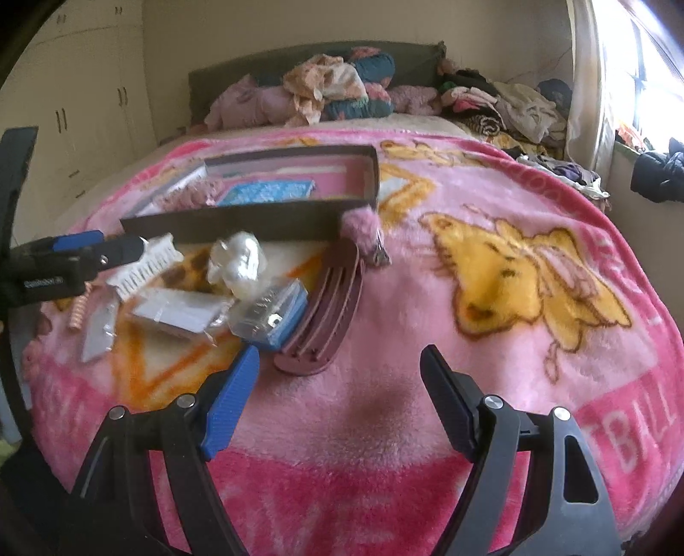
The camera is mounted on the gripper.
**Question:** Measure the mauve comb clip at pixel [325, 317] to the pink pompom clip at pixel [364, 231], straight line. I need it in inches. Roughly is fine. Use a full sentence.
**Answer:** The actual distance between the mauve comb clip at pixel [325, 317] and the pink pompom clip at pixel [364, 231] is close to 3 inches.

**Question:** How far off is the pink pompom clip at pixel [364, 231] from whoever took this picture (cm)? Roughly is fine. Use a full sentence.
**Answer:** The pink pompom clip at pixel [364, 231] lies at roughly 18 centimeters from the camera.

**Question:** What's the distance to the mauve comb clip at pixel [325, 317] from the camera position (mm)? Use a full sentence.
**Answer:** The mauve comb clip at pixel [325, 317] appears at a camera distance of 154 millimeters.

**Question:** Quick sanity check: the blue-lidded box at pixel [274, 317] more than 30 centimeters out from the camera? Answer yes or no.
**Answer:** no

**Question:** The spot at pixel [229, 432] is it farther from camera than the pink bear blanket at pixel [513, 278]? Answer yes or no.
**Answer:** no

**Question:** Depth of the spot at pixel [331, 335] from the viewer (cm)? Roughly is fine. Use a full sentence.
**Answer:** Along the camera's viewing axis, the spot at pixel [331, 335] is 14 centimeters out.

